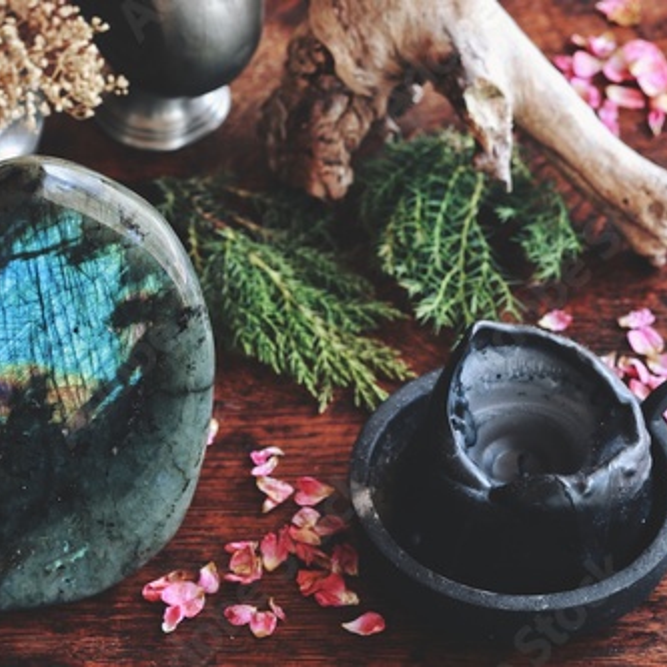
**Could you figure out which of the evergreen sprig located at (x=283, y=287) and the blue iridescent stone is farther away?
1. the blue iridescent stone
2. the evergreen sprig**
2

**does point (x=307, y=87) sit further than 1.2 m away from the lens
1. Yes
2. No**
2

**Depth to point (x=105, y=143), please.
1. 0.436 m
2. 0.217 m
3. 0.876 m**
3

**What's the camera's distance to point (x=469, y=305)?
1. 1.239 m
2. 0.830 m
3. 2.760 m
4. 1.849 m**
2

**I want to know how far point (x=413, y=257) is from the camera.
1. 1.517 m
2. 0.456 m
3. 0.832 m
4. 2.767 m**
3

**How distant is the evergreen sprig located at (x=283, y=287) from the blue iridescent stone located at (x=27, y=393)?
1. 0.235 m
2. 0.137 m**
2

